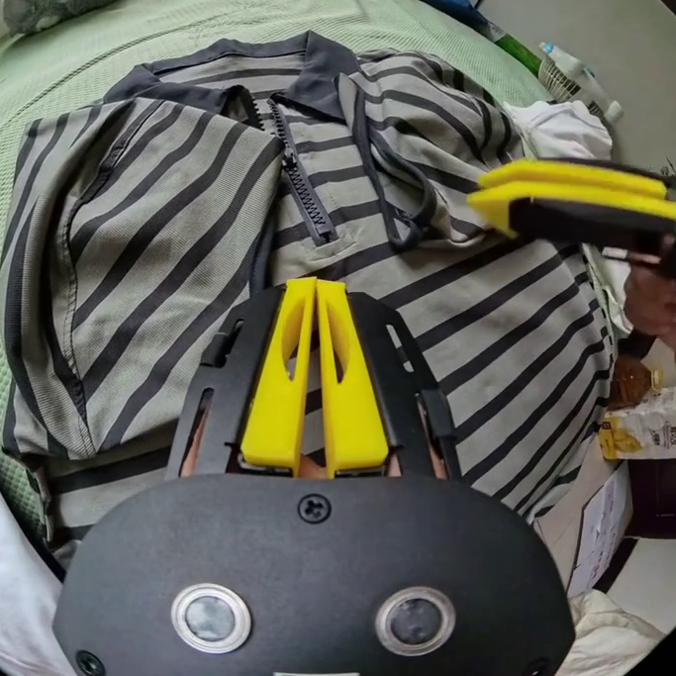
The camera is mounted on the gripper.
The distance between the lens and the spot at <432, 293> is 207mm.
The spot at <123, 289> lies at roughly 149mm from the camera.
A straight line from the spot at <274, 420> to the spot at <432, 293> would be 172mm long.
